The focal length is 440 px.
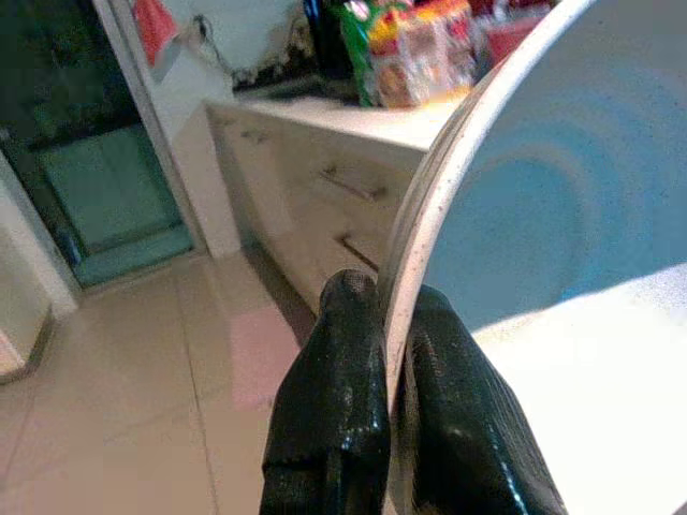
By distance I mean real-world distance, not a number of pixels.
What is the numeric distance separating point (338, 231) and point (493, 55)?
15.47 inches

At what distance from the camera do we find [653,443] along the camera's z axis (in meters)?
0.13

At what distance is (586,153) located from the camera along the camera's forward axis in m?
0.13

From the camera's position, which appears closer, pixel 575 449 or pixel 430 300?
pixel 430 300

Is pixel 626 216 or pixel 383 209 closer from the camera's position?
pixel 626 216

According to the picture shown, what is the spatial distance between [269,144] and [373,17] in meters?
0.43

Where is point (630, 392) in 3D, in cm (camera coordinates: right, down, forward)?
(9.4, 4.5, 14.3)

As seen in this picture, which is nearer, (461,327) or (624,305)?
(461,327)

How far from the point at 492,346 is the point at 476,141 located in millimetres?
91

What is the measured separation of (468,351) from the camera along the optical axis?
69 millimetres

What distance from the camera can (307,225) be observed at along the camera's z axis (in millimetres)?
1027

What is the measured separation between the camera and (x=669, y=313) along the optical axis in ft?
0.49

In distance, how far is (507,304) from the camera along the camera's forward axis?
14.4 centimetres

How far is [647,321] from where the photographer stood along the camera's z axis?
0.491 feet

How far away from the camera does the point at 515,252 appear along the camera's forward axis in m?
0.14

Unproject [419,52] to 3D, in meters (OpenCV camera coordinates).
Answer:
(0.105, -0.285, 0.613)

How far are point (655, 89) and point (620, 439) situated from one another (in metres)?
0.10

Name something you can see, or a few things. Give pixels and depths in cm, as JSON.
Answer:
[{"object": "bowl", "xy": [558, 246], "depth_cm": 14.6}]
